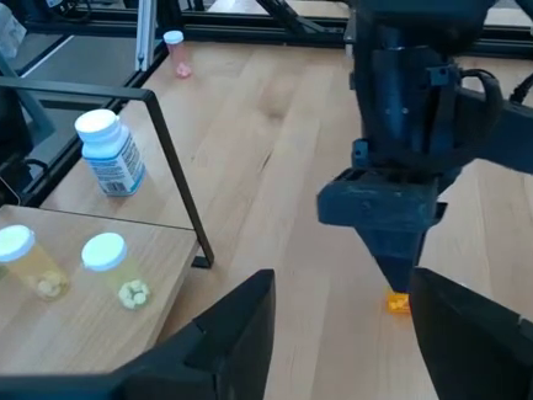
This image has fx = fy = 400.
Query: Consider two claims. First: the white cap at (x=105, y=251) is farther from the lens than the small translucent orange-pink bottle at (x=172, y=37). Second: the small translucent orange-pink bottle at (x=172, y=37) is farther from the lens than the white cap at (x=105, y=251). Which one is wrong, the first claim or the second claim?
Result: the first claim
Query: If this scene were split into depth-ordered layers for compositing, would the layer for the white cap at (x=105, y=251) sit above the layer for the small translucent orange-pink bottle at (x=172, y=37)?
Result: yes
